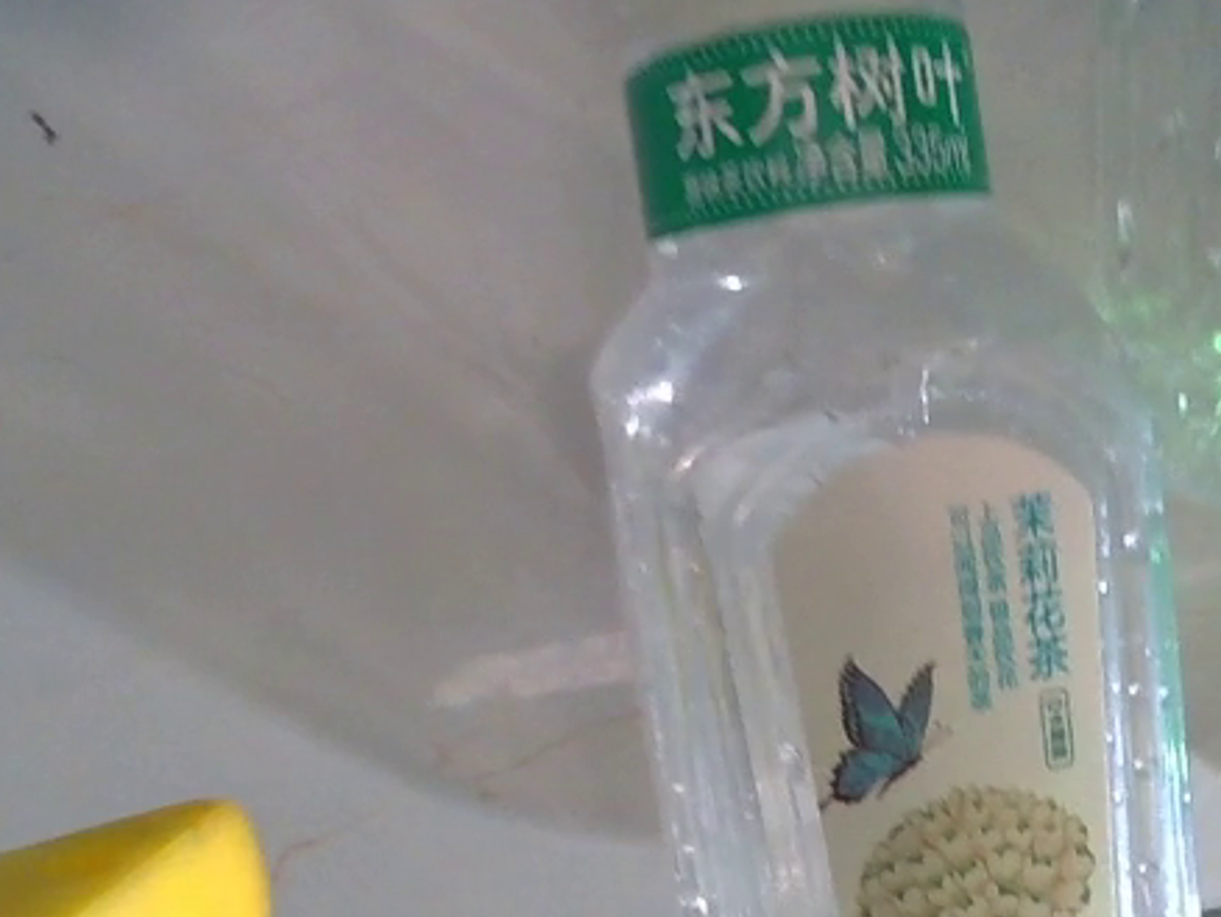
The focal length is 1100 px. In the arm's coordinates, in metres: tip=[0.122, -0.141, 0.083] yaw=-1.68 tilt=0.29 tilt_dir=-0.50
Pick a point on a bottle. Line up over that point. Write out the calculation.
Bottle: at (890, 533)
Going straight down, the gripper lands at: (742, 781)
Gap right in the image ≈ 0.013 m
Gap up in the image ≈ 0.025 m
Image right, in the arm's axes = (cos(yaw), sin(yaw)) = (cos(-1.68), sin(-1.68)) = (-0.109, -0.994)
Image up, in the arm's axes = (-sin(yaw), cos(yaw)) = (0.994, -0.109)
Move = gap right × image right + gap up × image up = 0.013 × (-0.109, -0.994) + 0.025 × (0.994, -0.109) = (0.023, -0.016) m
New position = tip + move = (0.122, -0.141) + (0.023, -0.016) = (0.145, -0.157) m
Length of the move = √(0.023² + (-0.016)²) = 0.028 m
Lined up already (within 0.02 m)? 0.028 ≥ 0.02, so no
